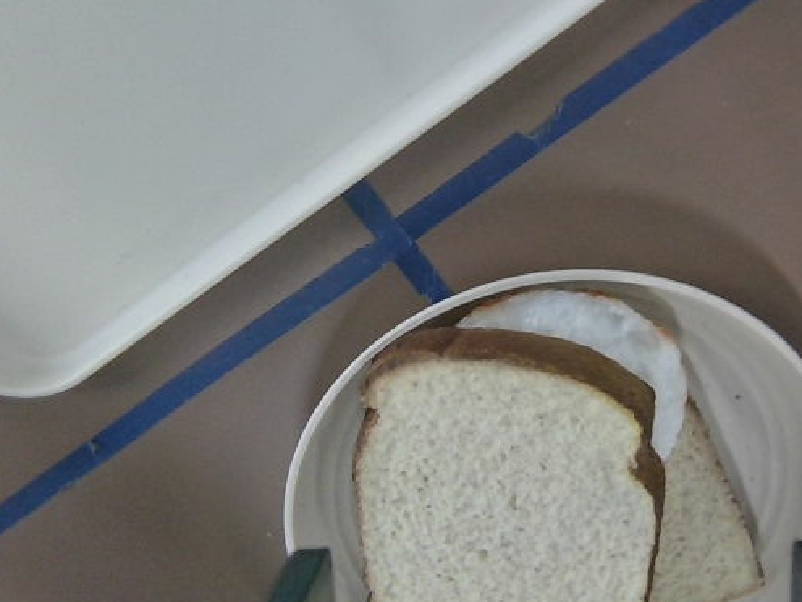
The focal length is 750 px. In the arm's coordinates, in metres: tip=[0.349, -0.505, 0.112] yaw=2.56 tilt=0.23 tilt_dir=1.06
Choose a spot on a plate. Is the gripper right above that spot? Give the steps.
Plate: at (765, 406)
Spot straight below the gripper: (538, 419)
Gap right in the picture: about 0.084 m
Gap up in the picture: about -0.021 m
Picture right, in the arm's axes = (cos(yaw), sin(yaw)) = (cos(2.56), sin(2.56)) = (-0.836, 0.549)
Picture up, in the arm's axes = (-sin(yaw), cos(yaw)) = (-0.549, -0.836)
Move = gap right * picture right + gap up * picture up = 0.084 * (-0.836, 0.549) + (-0.021) * (-0.549, -0.836) = (-0.059, 0.064) m
Target = tip + move = (0.349, -0.505) + (-0.059, 0.064) = (0.290, -0.441) m
Distance to move = sqrt((-0.059)^2 + 0.064^2) = 0.087 m
Lined up (within 0.02 m)? 0.087 >= 0.02, so no
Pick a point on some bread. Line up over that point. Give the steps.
Bread: at (510, 471)
Spot straight below the gripper: (538, 419)
Gap right in the picture: about -0.009 m
Gap up in the picture: about -0.020 m
Picture right, in the arm's axes = (cos(yaw), sin(yaw)) = (cos(2.56), sin(2.56)) = (-0.836, 0.549)
Picture up, in the arm's axes = (-sin(yaw), cos(yaw)) = (-0.549, -0.836)
Move = gap right * picture right + gap up * picture up = -0.009 * (-0.836, 0.549) + (-0.020) * (-0.549, -0.836) = (0.019, 0.012) m
Target = tip + move = (0.349, -0.505) + (0.019, 0.012) = (0.368, -0.493) m
Distance to move = sqrt(0.019^2 + 0.012^2) = 0.022 m
Lined up before the move (within 0.02 m)? 0.022 >= 0.02, so no
